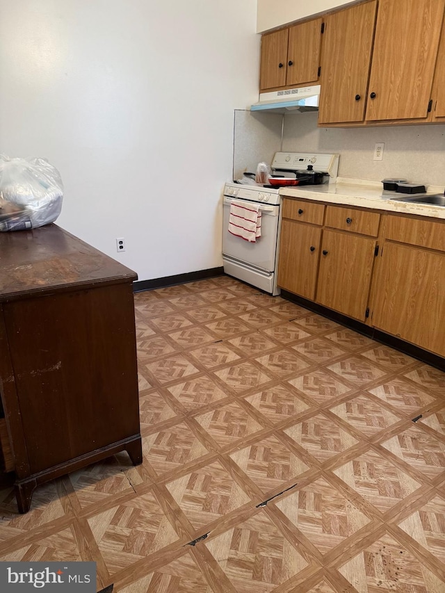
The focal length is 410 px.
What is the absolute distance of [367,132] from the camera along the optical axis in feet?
10.4

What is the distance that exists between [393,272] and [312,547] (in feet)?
5.49

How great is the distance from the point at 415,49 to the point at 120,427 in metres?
2.64

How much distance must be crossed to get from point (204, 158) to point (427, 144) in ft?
5.80

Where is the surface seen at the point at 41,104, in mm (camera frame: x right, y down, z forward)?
(-1237, -1311, 2787)

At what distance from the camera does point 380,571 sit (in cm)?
124

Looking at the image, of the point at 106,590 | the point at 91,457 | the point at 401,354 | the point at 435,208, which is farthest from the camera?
the point at 401,354

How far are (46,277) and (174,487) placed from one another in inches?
35.4

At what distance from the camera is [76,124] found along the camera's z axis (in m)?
2.94

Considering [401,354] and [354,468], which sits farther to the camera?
[401,354]

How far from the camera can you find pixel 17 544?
1297 mm

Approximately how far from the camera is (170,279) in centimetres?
372

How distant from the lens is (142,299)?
338 centimetres

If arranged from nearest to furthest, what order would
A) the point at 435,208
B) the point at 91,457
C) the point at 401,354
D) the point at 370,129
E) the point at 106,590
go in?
the point at 106,590 < the point at 91,457 < the point at 435,208 < the point at 401,354 < the point at 370,129

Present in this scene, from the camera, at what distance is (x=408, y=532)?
1.37 metres

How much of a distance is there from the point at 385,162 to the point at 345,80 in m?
0.66

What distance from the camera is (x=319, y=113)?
316cm

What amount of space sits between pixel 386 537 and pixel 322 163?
2941 millimetres

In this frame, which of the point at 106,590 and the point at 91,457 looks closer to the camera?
the point at 106,590

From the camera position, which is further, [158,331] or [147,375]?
[158,331]

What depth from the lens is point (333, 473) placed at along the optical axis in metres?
1.62

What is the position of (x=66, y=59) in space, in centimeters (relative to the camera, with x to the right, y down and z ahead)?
(-107, -163, 280)

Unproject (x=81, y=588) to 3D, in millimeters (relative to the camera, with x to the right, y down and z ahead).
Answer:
(-404, 838, 1171)
